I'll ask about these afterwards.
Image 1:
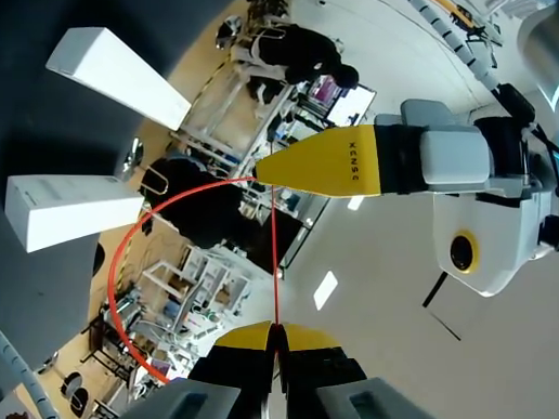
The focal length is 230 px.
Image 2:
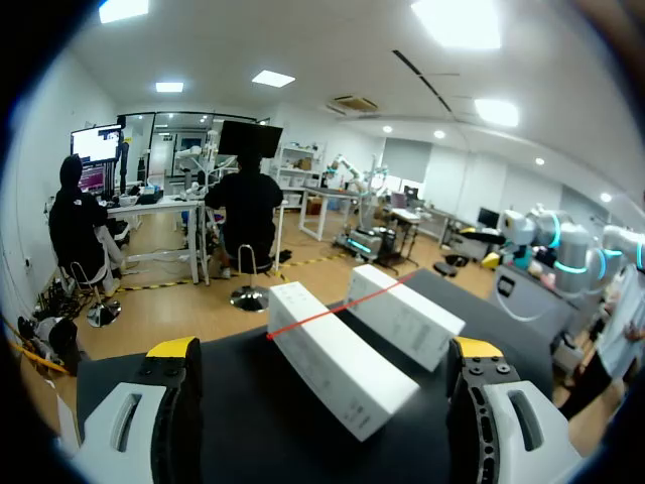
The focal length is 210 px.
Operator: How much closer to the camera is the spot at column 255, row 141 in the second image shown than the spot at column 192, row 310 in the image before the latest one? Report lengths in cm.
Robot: 274
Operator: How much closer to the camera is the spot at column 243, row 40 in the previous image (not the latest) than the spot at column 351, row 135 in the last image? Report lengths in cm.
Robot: 345
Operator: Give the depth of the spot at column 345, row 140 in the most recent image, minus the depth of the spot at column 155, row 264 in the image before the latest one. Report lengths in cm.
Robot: 231
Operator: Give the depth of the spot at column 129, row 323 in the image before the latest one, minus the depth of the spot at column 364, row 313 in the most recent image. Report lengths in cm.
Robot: 144
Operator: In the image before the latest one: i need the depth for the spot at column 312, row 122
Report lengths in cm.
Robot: 317
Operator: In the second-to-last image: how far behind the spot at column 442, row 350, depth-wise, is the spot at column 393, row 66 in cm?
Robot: 120
